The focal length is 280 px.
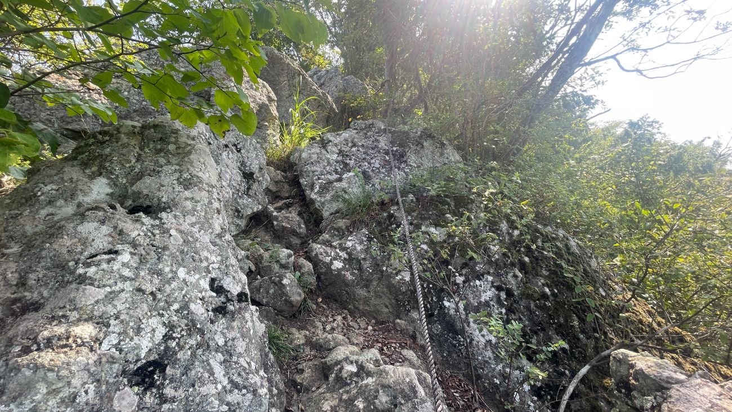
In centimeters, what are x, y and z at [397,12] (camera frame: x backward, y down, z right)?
(-473, -333, 54)

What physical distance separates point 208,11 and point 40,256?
1.58 meters

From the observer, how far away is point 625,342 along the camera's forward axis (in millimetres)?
2305

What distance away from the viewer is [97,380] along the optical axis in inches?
48.3

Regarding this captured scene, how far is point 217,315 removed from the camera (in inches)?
67.6

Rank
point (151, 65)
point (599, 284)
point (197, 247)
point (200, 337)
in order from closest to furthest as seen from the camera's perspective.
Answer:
1. point (200, 337)
2. point (197, 247)
3. point (599, 284)
4. point (151, 65)

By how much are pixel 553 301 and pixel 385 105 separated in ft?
15.6

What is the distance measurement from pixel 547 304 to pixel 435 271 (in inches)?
43.0

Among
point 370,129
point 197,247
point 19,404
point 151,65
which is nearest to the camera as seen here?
point 19,404

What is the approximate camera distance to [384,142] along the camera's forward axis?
4.61 m

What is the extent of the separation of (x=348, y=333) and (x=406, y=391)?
2.77 feet

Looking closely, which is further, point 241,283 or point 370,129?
point 370,129

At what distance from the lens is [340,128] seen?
6512 mm

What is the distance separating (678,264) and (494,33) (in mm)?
3582

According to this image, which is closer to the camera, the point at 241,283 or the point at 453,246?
the point at 241,283

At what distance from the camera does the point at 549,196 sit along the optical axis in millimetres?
3623

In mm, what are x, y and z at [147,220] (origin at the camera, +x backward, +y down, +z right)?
(-1845, 94, -1466)

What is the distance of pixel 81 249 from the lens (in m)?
1.55

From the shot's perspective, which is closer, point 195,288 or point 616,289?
point 195,288

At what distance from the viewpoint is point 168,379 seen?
4.56ft

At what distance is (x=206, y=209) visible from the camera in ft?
7.05

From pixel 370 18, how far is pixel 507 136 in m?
3.19

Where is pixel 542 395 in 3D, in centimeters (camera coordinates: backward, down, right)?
(-220, 151, 141)
